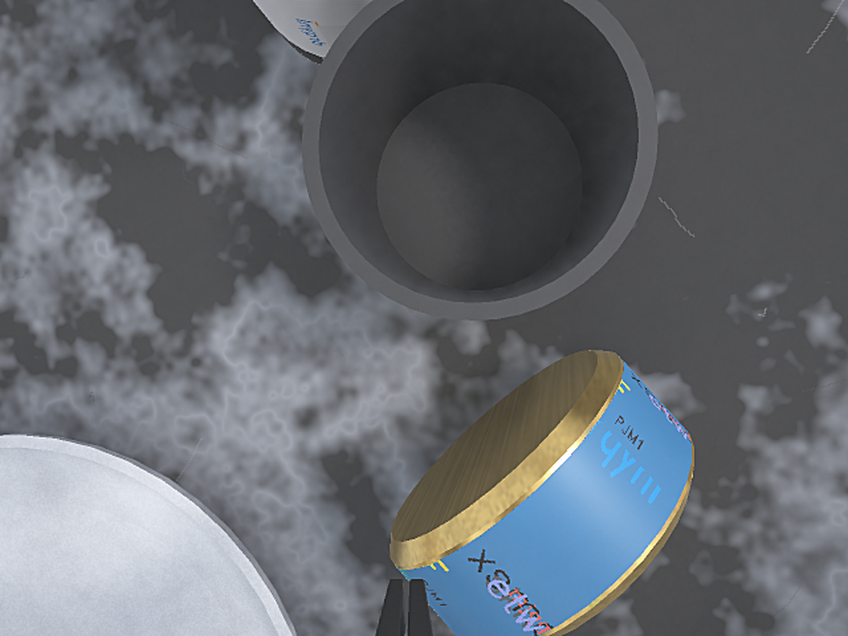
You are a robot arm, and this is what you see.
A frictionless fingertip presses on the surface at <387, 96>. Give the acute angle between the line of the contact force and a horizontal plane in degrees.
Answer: 3°
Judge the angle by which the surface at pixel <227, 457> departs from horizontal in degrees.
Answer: 0°
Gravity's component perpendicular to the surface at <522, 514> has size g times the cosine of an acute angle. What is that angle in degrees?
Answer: 4°
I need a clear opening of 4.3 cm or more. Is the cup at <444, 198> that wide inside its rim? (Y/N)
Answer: Y
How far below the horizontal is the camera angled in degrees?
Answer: 83°
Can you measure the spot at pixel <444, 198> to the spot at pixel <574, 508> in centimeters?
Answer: 11.4 cm
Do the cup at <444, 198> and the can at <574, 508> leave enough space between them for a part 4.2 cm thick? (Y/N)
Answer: N
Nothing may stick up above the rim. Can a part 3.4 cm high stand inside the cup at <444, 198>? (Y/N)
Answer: Y
